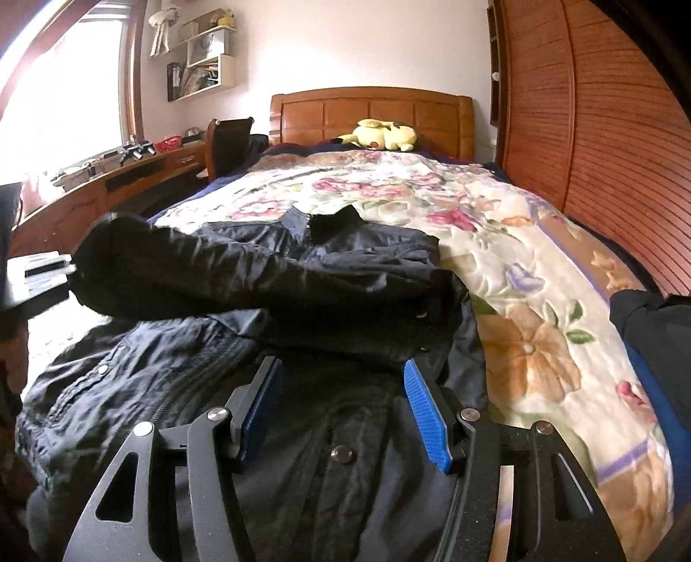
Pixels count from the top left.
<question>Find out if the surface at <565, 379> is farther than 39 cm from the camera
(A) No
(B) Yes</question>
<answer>A</answer>
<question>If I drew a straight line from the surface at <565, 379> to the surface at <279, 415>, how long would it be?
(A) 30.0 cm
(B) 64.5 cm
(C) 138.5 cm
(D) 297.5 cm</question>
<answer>A</answer>
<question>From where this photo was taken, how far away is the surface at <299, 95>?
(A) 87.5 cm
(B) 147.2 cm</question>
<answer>B</answer>
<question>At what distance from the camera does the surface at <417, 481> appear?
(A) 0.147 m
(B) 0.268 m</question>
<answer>A</answer>
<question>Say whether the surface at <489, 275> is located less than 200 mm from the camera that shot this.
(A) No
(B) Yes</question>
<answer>A</answer>
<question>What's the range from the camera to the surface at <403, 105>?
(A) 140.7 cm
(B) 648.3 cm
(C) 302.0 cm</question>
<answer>A</answer>
